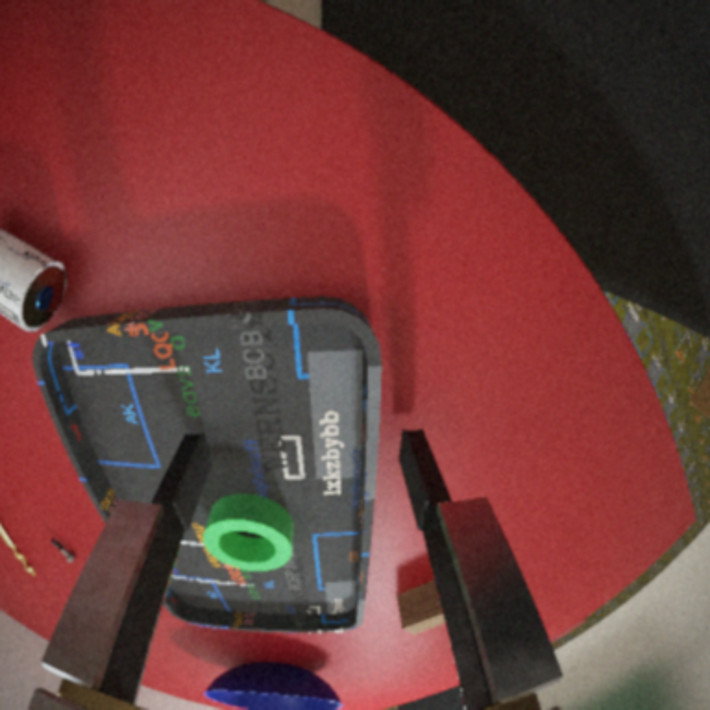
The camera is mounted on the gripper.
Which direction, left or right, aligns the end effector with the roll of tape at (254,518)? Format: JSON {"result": "left"}
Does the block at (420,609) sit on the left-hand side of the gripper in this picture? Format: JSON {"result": false}
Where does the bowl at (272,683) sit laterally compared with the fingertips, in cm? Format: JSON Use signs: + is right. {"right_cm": -4.4}
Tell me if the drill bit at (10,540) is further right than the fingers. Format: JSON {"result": false}
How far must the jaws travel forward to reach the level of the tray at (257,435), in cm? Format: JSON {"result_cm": 0.7}
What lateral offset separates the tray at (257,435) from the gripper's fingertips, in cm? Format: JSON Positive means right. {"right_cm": -2.1}
